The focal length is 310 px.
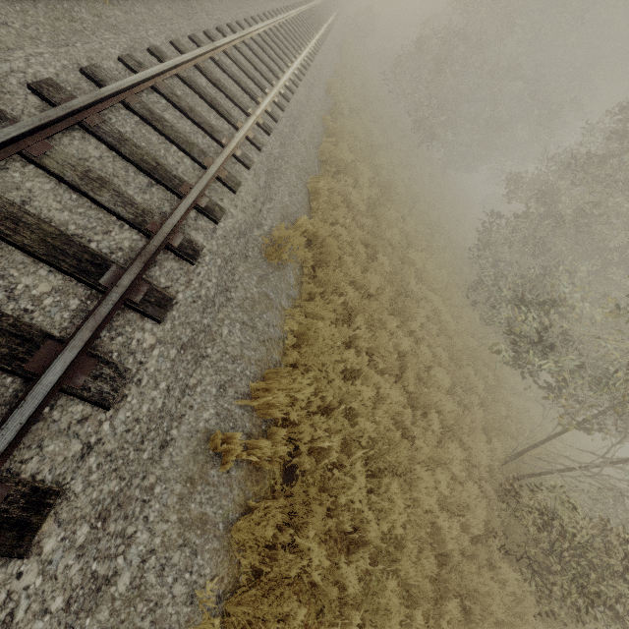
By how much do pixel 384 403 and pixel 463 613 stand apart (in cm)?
351

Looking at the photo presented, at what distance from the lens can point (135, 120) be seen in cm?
459

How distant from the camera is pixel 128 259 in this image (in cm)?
345

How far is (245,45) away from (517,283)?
1288 centimetres

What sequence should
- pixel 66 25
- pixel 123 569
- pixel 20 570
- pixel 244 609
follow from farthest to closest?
pixel 66 25 > pixel 244 609 > pixel 123 569 > pixel 20 570

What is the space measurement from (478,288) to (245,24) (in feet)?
45.2

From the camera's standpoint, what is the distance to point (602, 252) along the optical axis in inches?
527

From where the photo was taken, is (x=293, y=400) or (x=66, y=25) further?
(x=66, y=25)

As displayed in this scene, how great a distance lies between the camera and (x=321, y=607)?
3762mm

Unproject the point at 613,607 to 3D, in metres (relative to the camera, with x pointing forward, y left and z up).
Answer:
(5.38, -5.12, -5.02)

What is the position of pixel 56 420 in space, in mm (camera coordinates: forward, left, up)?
(2402, 1971, -807)

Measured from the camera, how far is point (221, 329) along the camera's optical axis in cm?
403

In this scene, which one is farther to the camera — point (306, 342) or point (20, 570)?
point (306, 342)

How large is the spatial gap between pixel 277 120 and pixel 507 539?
11.2m

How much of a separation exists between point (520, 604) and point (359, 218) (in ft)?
31.0

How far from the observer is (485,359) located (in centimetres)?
1118

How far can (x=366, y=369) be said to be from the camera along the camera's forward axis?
20.1 ft

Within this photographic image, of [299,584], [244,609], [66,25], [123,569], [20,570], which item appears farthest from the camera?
[66,25]

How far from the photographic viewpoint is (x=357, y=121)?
15.8m

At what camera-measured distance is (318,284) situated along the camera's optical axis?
6.81 metres

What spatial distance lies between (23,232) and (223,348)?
7.13 ft

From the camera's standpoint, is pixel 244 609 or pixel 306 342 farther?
pixel 306 342

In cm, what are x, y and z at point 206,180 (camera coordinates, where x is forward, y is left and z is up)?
(466, 159, 199)
